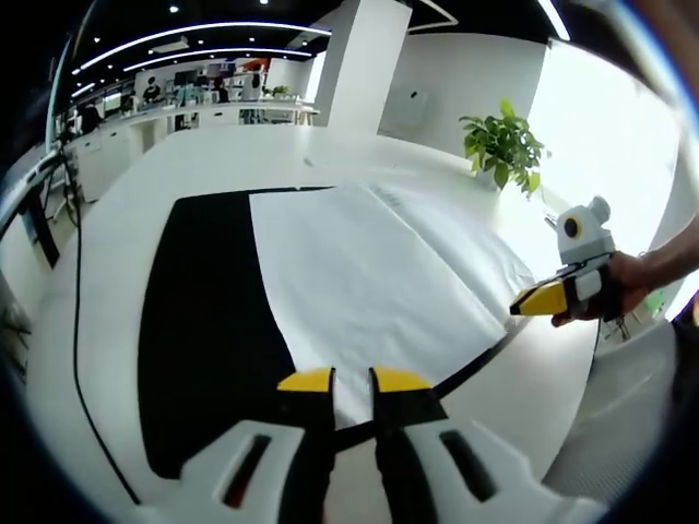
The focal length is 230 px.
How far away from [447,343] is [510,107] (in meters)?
0.997

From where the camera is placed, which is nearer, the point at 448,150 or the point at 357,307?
the point at 357,307

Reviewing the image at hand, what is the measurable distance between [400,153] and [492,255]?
0.616 m

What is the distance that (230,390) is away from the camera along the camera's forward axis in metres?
0.109

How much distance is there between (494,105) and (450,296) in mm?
2866

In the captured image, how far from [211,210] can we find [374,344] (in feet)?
0.797

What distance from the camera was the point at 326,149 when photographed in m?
0.564

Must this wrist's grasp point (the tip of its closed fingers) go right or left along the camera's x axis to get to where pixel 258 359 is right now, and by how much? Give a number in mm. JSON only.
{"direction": "left", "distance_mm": 64}

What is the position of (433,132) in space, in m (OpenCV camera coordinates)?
(1.073, -1.728, 2.586)

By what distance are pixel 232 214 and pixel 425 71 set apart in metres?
3.592

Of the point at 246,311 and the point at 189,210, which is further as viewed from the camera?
the point at 189,210

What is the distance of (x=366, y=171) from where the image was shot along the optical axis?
46.6 centimetres

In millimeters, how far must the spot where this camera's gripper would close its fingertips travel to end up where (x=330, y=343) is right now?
39

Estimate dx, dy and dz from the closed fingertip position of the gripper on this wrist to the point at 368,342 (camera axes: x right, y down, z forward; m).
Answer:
(0.008, -0.002, 0.040)

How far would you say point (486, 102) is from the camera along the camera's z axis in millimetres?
1851

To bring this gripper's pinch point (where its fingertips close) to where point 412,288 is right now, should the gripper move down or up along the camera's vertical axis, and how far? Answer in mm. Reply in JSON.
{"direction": "up", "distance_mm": 34}

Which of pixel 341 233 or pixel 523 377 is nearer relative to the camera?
pixel 523 377

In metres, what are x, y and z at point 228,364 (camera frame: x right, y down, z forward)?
(-0.078, 0.065, 0.121)

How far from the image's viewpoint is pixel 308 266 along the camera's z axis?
203 millimetres

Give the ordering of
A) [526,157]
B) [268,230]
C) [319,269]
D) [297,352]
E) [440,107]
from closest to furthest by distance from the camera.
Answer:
[297,352] < [319,269] < [268,230] < [526,157] < [440,107]

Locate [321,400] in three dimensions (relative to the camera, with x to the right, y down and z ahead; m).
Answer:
(-0.012, 0.055, 0.080)

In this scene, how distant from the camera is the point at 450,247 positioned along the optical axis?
27.2 cm

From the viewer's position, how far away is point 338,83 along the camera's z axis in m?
2.075

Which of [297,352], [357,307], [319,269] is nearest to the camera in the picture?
[297,352]

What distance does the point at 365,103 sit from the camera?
7.860 ft

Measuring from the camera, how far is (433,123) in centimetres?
254.0

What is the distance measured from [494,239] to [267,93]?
513.1 centimetres
